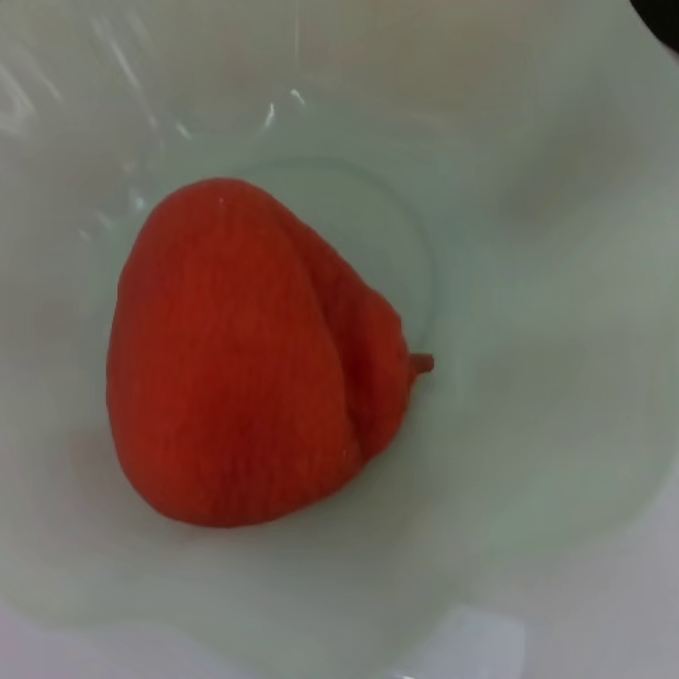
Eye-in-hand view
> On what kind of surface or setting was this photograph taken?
A pale, translucent dish on a white surface
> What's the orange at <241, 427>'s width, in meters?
About 0.076 meters
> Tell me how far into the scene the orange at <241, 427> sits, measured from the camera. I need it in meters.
About 0.196 meters
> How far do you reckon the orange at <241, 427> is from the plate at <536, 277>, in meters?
About 0.096 meters
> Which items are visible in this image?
A red-orange fruit-like object and a pale translucent dish
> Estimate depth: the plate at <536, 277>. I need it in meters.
About 0.236 meters
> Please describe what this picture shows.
The picture shows a red-orange, fruit-like object with a short stem resting in a pale, translucent dish with a wavy edge.
